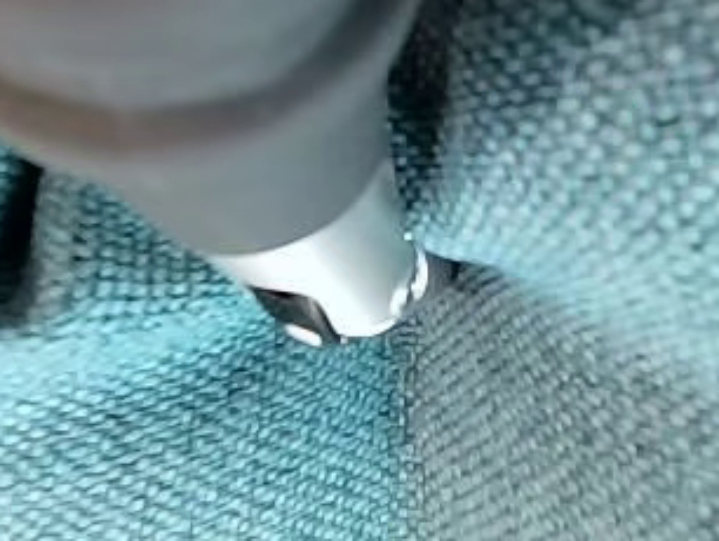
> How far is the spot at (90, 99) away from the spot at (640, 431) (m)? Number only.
0.074
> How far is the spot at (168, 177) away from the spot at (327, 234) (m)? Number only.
0.019
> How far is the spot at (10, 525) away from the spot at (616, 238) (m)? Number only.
0.084
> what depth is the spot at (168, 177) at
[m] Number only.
0.080
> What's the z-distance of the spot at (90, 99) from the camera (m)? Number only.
0.078
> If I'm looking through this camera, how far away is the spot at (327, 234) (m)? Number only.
0.087
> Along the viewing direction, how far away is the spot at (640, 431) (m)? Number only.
0.091
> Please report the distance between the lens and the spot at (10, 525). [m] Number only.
0.103
